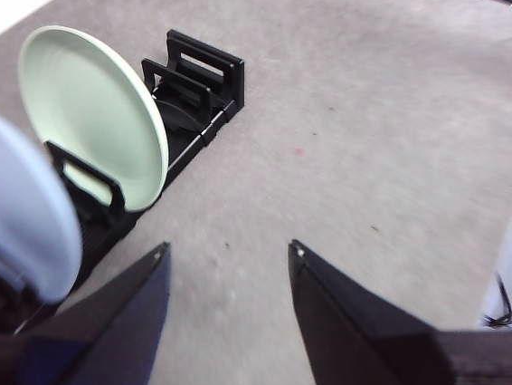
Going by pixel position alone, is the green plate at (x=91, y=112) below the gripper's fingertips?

No.

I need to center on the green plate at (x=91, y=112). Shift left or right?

Left.

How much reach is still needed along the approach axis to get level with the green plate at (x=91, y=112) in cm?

32.3cm.

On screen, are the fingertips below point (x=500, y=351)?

No.

